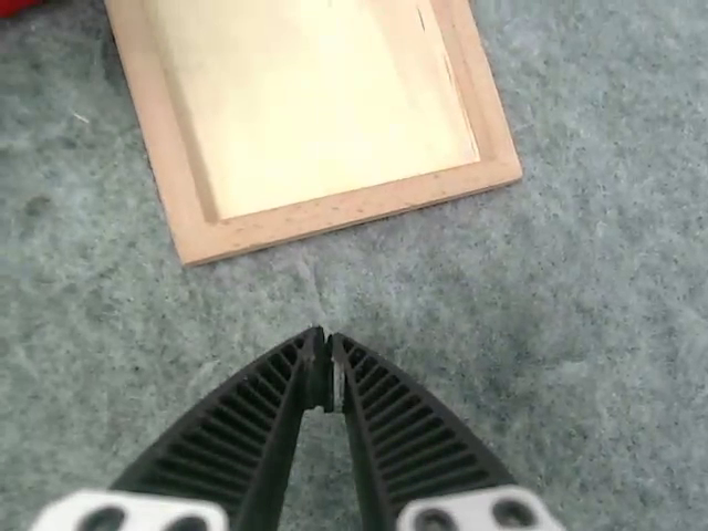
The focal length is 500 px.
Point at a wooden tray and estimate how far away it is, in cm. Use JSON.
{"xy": [299, 118], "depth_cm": 16.7}
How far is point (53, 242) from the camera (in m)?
0.137
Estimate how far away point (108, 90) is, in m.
0.151
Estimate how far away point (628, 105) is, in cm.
21.3
